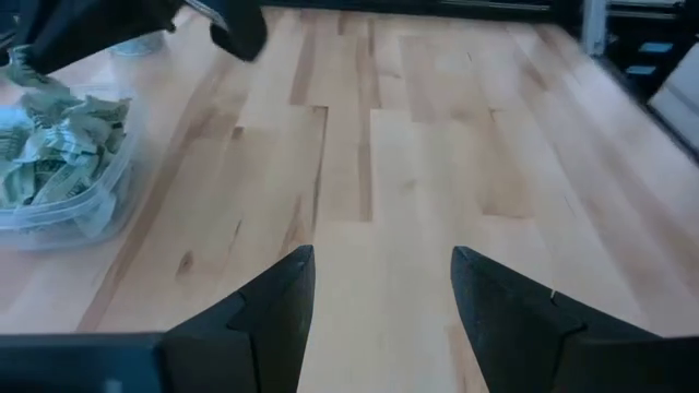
Could you estimate how much farther the surface at 413,97 is from the camera than the surface at 128,318, in cm?
18.4 cm
Find the distance between the surface at 66,155 and the camera. Give it in cm.
22.8 cm
Would the surface at 368,84 be farther from the viewpoint than the surface at 35,165? True or false?
True
how far the surface at 368,84 from the surface at 413,97
Give it in cm.
5.5 cm
Check if the surface at 464,134 is closer to camera than the surface at 410,78. True or false?
True
Estimate the distance that separates the surface at 128,318 and the surface at 464,134. Give it in cm.
31.4 cm
